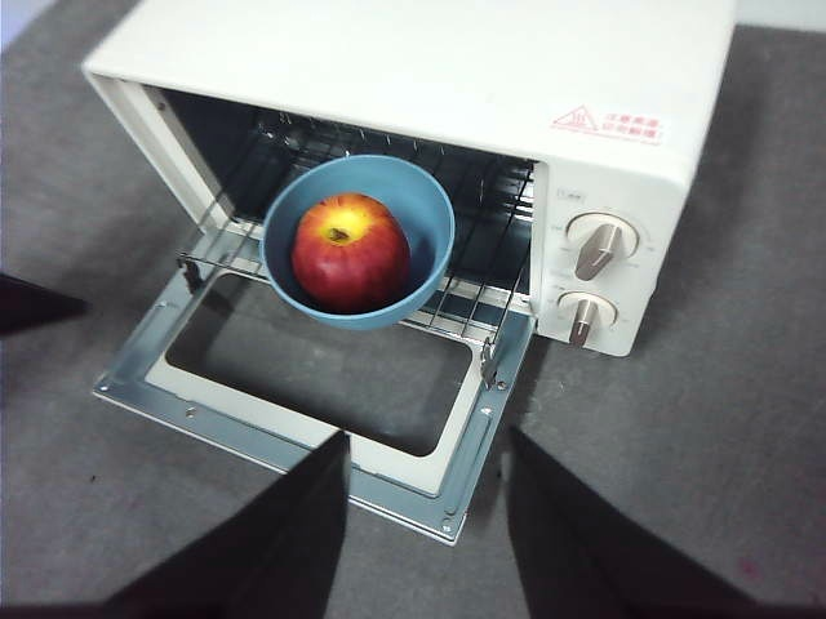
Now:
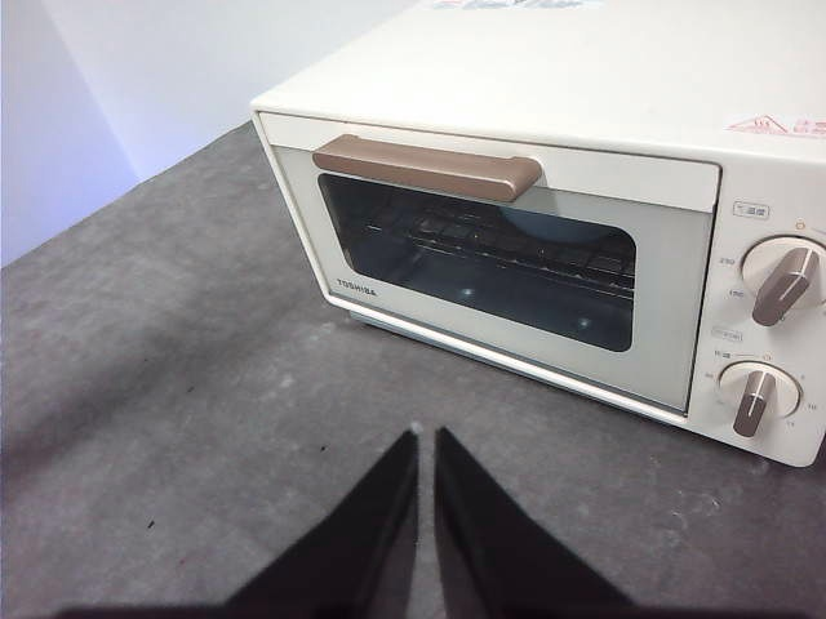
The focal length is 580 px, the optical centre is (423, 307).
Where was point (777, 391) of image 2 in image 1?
[599, 313]
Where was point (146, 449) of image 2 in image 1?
[65, 409]
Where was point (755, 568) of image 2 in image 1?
[589, 433]
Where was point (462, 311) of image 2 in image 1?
hidden
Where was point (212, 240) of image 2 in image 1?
[63, 167]
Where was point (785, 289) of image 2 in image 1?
[595, 259]
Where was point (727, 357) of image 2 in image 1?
[562, 289]
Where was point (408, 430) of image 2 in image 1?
[311, 357]
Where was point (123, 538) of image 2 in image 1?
[70, 495]
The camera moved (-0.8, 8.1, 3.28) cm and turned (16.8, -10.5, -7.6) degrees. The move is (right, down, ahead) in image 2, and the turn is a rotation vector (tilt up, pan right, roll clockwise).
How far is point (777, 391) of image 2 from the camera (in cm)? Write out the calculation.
Match in image 1: (599, 313)
Lens distortion: small
Without the rotation = (599, 313) rotated by (-16.8, 10.5, 7.6) degrees = (723, 531)
Shift in y = 531 - 391 = 140 px
Pixels from centre = 531 - 307 = 224 px
Depth = (focal length · move down - pixels from centre · move ahead) / shift = (580 · 8.1 - 224 · 3.28) / 140 = (4698 - 734.72) / 140 = 3963.28 / 140 = 28.3 cm
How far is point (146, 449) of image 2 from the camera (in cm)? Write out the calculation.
Match in image 1: (65, 409)
Lens distortion: small
Without the rotation = (65, 409) rotated by (-16.8, 10.5, 7.6) degrees = (155, 537)
Shift in y = 537 - 449 = 88 px
Pixels from centre = 537 - 307 = 230 px
Depth = (focal length · move down - pixels from centre · move ahead) / shift = (580 · 8.1 - 230 · 3.28) / 88 = (4698 - 754.4) / 88 = 3943.6 / 88 = 44.8 cm
